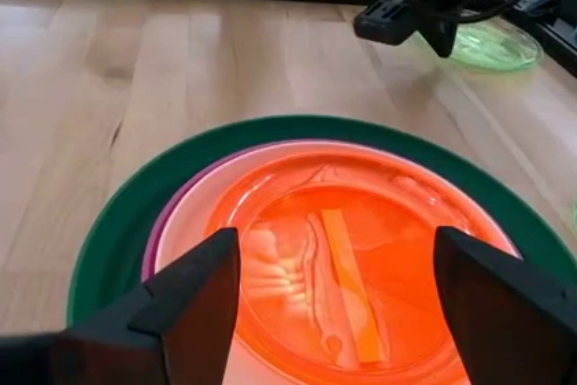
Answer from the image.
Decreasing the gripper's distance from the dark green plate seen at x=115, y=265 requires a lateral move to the left.
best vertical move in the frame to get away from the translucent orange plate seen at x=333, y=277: up
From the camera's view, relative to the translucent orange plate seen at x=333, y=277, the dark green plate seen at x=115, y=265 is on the left.
